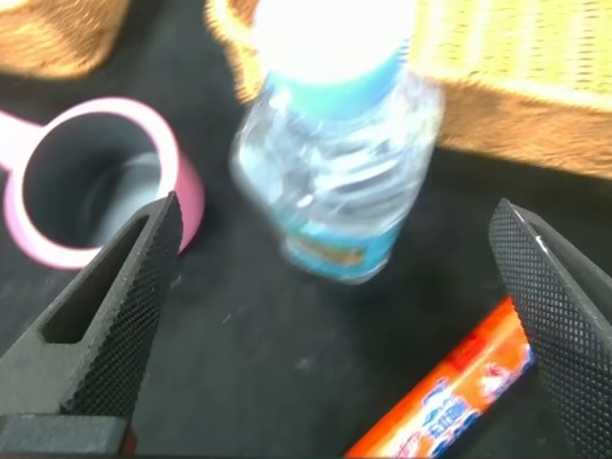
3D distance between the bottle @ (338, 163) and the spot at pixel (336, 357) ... 5.7 inches
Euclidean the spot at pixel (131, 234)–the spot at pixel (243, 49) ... 6.0 inches
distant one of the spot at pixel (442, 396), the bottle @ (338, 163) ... The spot at pixel (442, 396)
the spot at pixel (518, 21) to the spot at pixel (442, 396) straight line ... 9.3 inches
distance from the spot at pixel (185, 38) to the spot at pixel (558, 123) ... 9.5 inches
